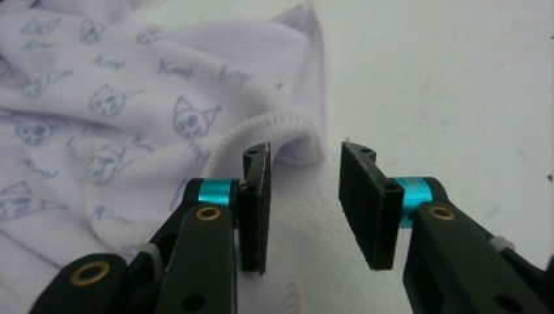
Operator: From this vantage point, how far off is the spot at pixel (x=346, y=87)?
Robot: 189 mm
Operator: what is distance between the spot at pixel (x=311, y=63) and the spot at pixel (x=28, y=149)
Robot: 181 mm
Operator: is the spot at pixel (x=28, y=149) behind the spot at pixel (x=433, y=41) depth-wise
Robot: no
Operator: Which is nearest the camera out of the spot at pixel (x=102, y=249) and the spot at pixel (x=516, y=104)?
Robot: the spot at pixel (x=102, y=249)
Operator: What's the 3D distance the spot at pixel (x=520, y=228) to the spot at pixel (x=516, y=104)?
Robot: 82 mm
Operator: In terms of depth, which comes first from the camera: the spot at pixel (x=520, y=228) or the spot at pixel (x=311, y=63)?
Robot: the spot at pixel (x=520, y=228)
